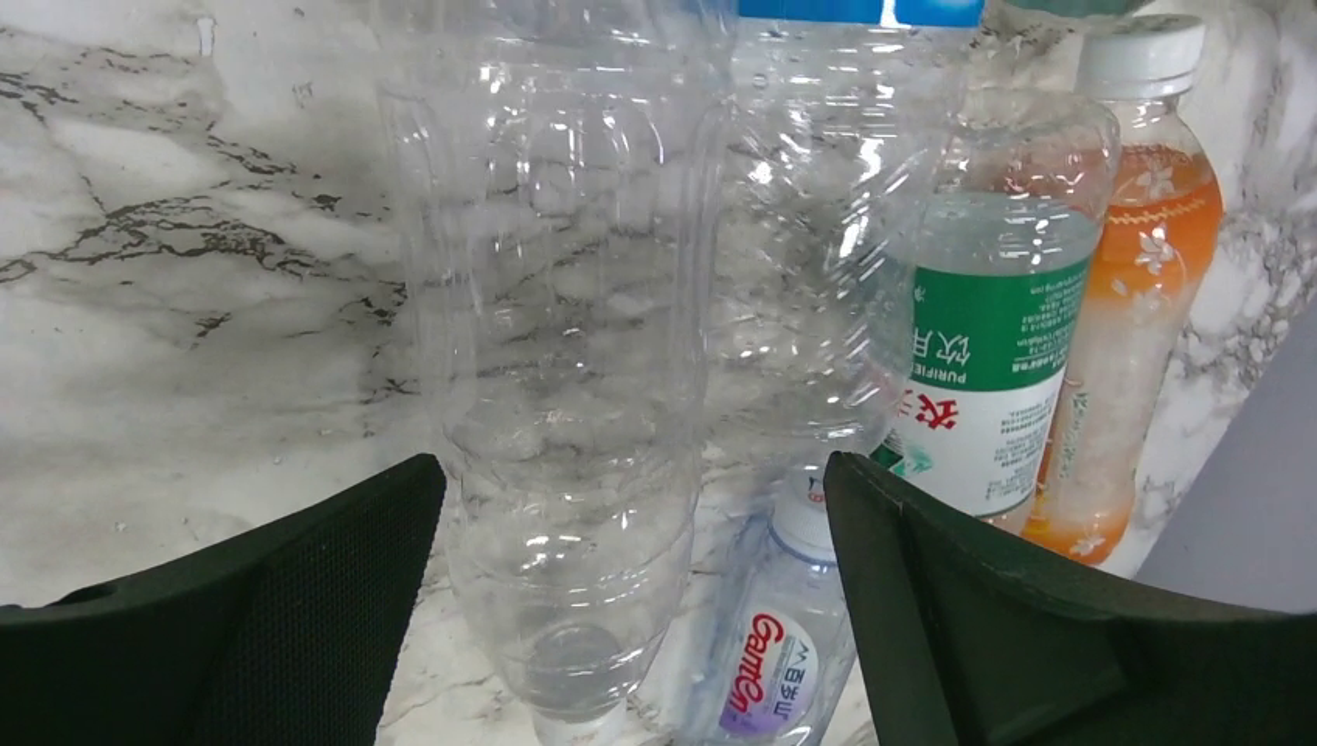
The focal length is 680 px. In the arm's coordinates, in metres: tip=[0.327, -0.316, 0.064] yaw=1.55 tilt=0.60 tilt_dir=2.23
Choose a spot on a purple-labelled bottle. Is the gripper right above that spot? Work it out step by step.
Purple-labelled bottle: at (777, 661)
Spot straight below the gripper: (549, 366)
Offset right in the image ~ 0.057 m
Offset up in the image ~ -0.109 m
Image right, in the arm's axes = (cos(yaw), sin(yaw)) = (cos(1.55), sin(1.55)) = (0.021, 1.000)
Image up, in the arm's axes = (-sin(yaw), cos(yaw)) = (-1.000, 0.021)
Move = offset right * image right + offset up * image up = 0.057 * (0.021, 1.000) + (-0.109) * (-1.000, 0.021) = (0.110, 0.055) m
New position = tip + move = (0.327, -0.316) + (0.110, 0.055) = (0.437, -0.261) m
Length of the move = sqrt(0.110**2 + 0.055**2) = 0.123 m
Lined up (within 0.02 m)? 0.123 >= 0.02, so no
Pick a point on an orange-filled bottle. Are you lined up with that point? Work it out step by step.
Orange-filled bottle: at (1134, 311)
Spot straight below the gripper: (549, 366)
Offset right in the image ~ 0.176 m
Offset up in the image ~ 0.005 m
Image right, in the arm's axes = (cos(yaw), sin(yaw)) = (cos(1.55), sin(1.55)) = (0.021, 1.000)
Image up, in the arm's axes = (-sin(yaw), cos(yaw)) = (-1.000, 0.021)
Move = offset right * image right + offset up * image up = 0.176 * (0.021, 1.000) + 0.005 * (-1.000, 0.021) = (-0.001, 0.176) m
New position = tip + move = (0.327, -0.316) + (-0.001, 0.176) = (0.326, -0.140) m
Length of the move = sqrt((-0.001)**2 + 0.176**2) = 0.176 m
Lined up (within 0.02 m)? 0.176 >= 0.02, so no
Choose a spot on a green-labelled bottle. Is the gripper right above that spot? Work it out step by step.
Green-labelled bottle: at (994, 364)
Spot straight below the gripper: (549, 366)
Offset right in the image ~ 0.111 m
Offset up in the image ~ 0.001 m
Image right, in the arm's axes = (cos(yaw), sin(yaw)) = (cos(1.55), sin(1.55)) = (0.021, 1.000)
Image up, in the arm's axes = (-sin(yaw), cos(yaw)) = (-1.000, 0.021)
Move = offset right * image right + offset up * image up = 0.111 * (0.021, 1.000) + 0.001 * (-1.000, 0.021) = (0.001, 0.111) m
New position = tip + move = (0.327, -0.316) + (0.001, 0.111) = (0.328, -0.205) m
Length of the move = sqrt(0.001**2 + 0.111**2) = 0.111 m
Lined up (within 0.02 m)? 0.111 >= 0.02, so no
